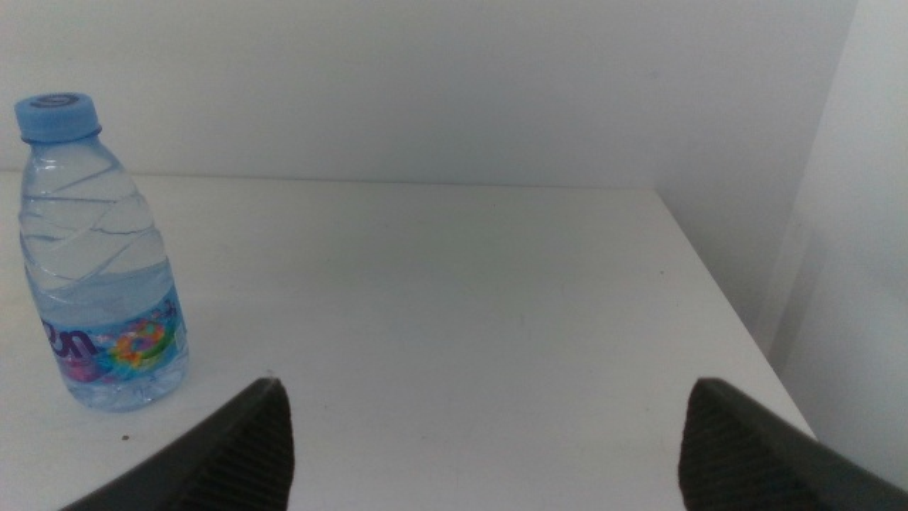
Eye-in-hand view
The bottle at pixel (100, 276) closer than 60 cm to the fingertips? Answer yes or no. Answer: Yes.
